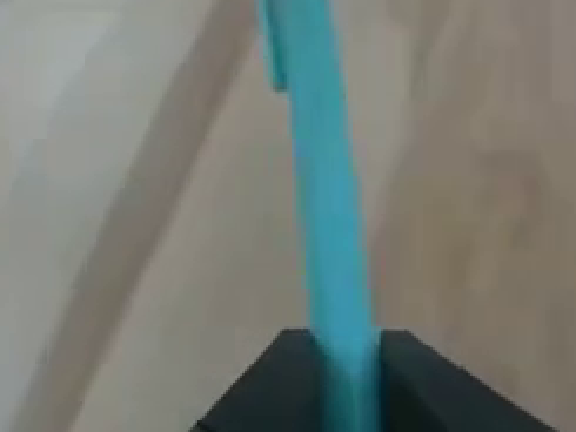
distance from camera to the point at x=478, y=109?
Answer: around 175 millimeters
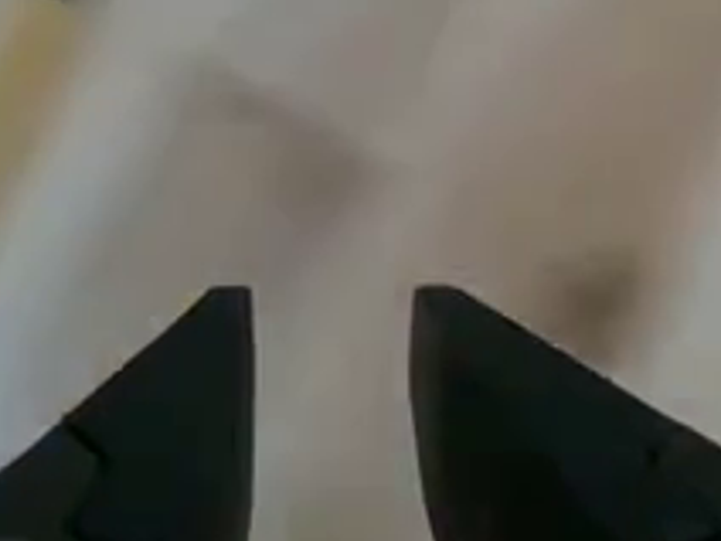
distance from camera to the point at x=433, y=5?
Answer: around 190 millimeters
